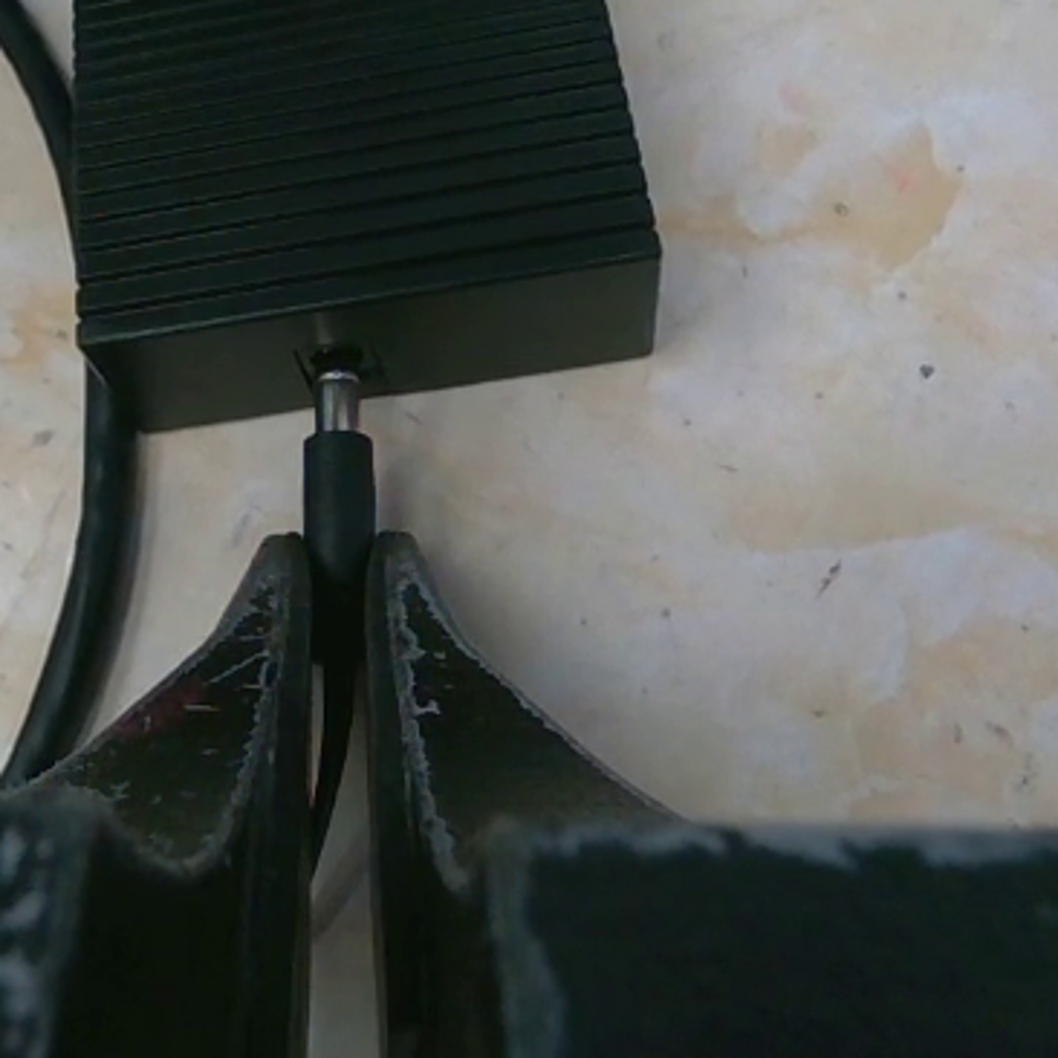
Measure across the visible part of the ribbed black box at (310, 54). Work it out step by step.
Physical size ≈ 6.6 cm
Edge pixels: (76, 58), (614, 49)
Size in the image = √((614 − 76)² + (58 − 49)²) = 538 px
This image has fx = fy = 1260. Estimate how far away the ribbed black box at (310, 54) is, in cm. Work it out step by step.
Depth = focal length × physical size ÷ size in the image = 1260 × 6.6 ÷ 538 = 15.5 cm
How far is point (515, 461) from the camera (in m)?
0.156
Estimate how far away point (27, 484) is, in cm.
16.3
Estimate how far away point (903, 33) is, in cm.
17.0
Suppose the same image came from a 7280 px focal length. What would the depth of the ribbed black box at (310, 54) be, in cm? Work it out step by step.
Depth = focal length × physical size ÷ size in the image = 7280 × 6.6 ÷ 538 = 89.3 cm
